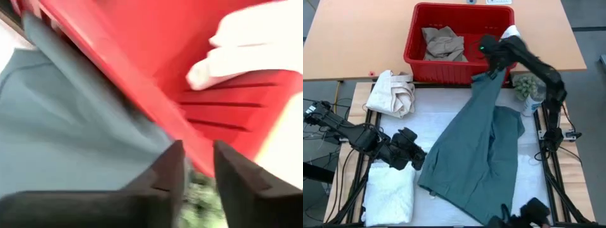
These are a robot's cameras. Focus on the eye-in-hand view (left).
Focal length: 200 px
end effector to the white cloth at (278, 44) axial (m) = 0.163
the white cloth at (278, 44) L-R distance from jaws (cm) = 11.0 right
